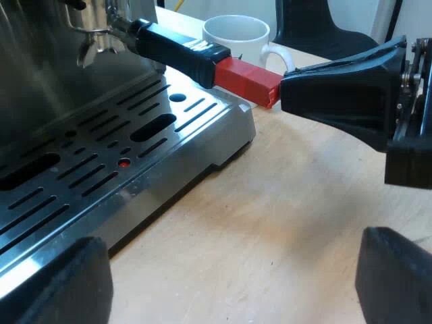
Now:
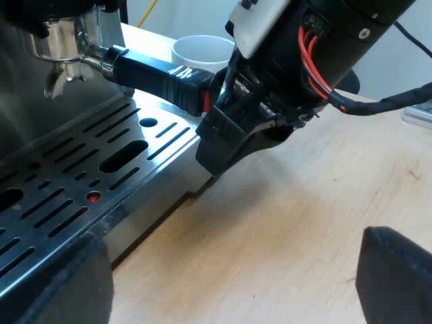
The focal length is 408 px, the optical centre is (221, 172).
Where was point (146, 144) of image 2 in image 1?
[175, 117]
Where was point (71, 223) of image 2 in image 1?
[103, 185]
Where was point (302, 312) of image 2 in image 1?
[319, 280]
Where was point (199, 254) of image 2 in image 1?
[221, 223]
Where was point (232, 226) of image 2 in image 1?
[254, 199]
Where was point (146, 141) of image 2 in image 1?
[175, 114]
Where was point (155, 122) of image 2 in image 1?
[184, 97]
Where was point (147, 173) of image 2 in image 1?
[174, 143]
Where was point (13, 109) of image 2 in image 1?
[53, 80]
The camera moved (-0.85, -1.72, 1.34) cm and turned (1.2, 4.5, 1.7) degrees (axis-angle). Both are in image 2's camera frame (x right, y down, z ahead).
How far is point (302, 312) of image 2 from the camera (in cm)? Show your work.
In image 1: (319, 280)
Lens distortion: small
With the camera's turn undone = (319, 280) rotated by (-1.2, -4.5, -1.7) degrees = (289, 285)
Disparity in y = 285 − 312 = -27 px
Pixels from centre = 285 − 172 = 113 px
Depth = (focal length × move down − pixels from centre × move ahead) / disparity = (408 × (-1.72) − 113 × 1.34) / (-27) = (-701.76 − 151.42) / (-27) = -853.18 / (-27) = 31.6 cm
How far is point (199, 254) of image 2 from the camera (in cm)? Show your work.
In image 1: (221, 223)
Lens distortion: small
With the camera's turn undone = (221, 223) rotated by (-1.2, -4.5, -1.7) degrees = (190, 232)
Disparity in y = 232 − 254 = -22 px
Pixels from centre = 232 − 172 = 60 px
Depth = (focal length × move down − pixels from centre × move ahead) / disparity = (408 × (-1.72) − 60 × 1.34) / (-22) = (-701.76 − 80.4) / (-22) = -782.16 / (-22) = 35.6 cm
